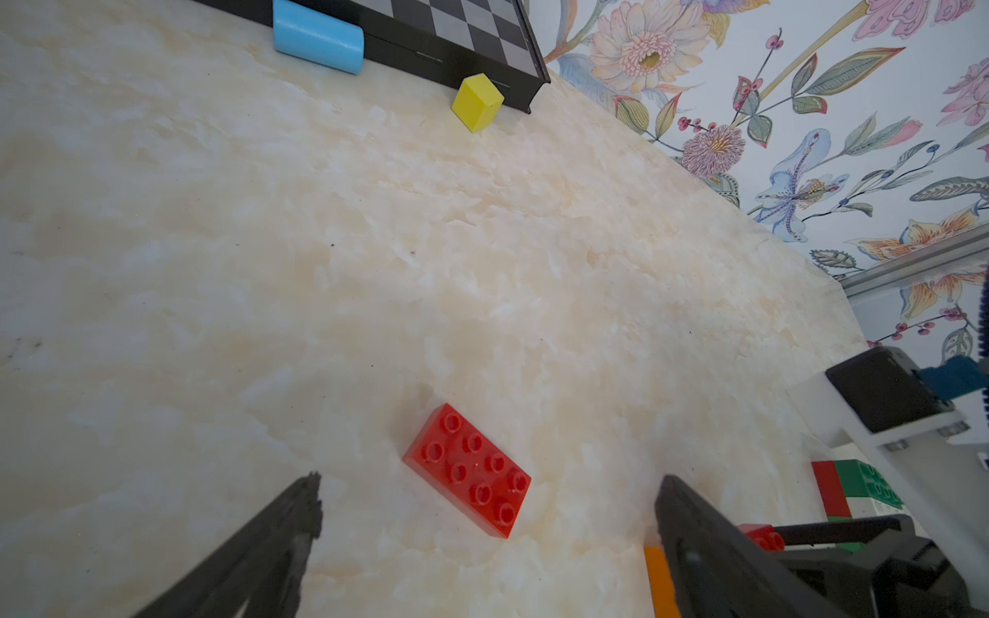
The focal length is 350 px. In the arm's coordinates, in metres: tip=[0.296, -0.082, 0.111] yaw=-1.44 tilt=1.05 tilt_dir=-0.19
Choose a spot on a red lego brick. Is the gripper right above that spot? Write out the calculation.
Red lego brick: at (451, 456)
Going straight down, the gripper lands at: (393, 501)
Gap right in the picture ≈ 0.022 m
Gap up in the picture ≈ 0.019 m
Picture right, in the arm's axes = (cos(yaw), sin(yaw)) = (cos(-1.44), sin(-1.44)) = (0.130, -0.991)
Picture up, in the arm's axes = (-sin(yaw), cos(yaw)) = (0.991, 0.130)
Move = gap right * picture right + gap up * picture up = 0.022 * (0.130, -0.991) + 0.019 * (0.991, 0.130) = (0.022, -0.019) m
New position = tip + move = (0.296, -0.082) + (0.022, -0.019) = (0.318, -0.101) m
Distance to move = sqrt(0.022^2 + (-0.019)^2) = 0.029 m
Lined up (within 0.02 m)? 0.029 >= 0.02, so no
